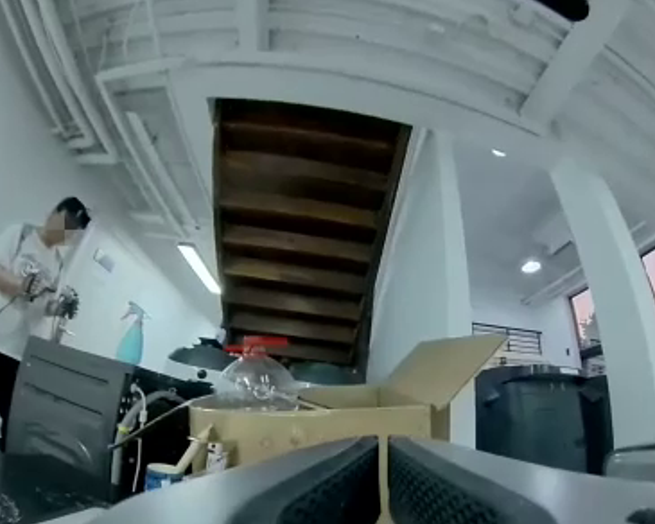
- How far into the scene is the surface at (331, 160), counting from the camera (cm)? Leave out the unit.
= 189.1
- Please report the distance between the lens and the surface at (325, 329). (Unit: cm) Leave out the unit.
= 243.4
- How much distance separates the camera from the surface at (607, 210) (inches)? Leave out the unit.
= 38.0
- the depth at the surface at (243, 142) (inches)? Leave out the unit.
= 73.8
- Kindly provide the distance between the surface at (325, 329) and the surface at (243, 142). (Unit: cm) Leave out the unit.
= 165.4
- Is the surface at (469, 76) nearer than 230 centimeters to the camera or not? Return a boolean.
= true
